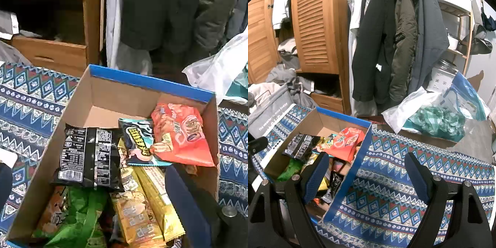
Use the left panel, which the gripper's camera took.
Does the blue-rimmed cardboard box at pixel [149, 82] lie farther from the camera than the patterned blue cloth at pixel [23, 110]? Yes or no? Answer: No.
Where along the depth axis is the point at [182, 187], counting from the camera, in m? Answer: Around 0.096m.
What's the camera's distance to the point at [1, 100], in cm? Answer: Around 44.3cm.
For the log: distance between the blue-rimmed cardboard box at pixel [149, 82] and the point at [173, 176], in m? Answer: Around 0.279m.
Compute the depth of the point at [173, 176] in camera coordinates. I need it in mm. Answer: Around 107mm.
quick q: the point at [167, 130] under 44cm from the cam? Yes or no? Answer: Yes.
